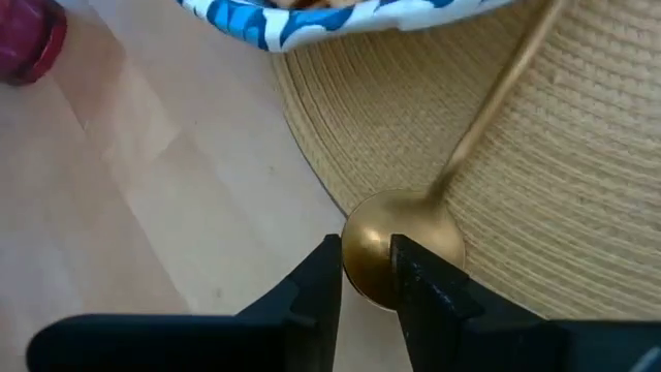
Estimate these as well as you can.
State how much farther from the camera pixel x=265, y=135 is than pixel x=478, y=67.
A. 2.7 cm B. 4.2 cm
=> A.
How long would a straight line from pixel x=388, y=205 to pixel x=178, y=266 be?
A. 10.0 cm B. 24.6 cm C. 15.7 cm D. 6.4 cm
=> A.
How far back from the lens is pixel x=602, y=177?
A. 1.3 cm B. 2.6 cm C. 5.2 cm D. 10.5 cm
=> D.
How far does the camera sit from pixel x=608, y=85?
A. 3.2 cm B. 1.7 cm C. 10.9 cm D. 5.9 cm
=> C.
In this picture, how far from the camera is pixel x=32, y=250?
A. 9.5 cm B. 18.3 cm
=> B.
Report the depth value at pixel x=388, y=205.
A. 5.4 cm B. 8.0 cm C. 3.6 cm D. 12.0 cm
=> D.
Tell me the distance from the viewpoint to pixel x=178, y=266.
A. 8.6 cm B. 26.5 cm C. 15.1 cm D. 4.9 cm
=> C.
How far off is pixel x=265, y=135 from pixel x=602, y=177?
A. 8.3 cm B. 12.6 cm
=> B.
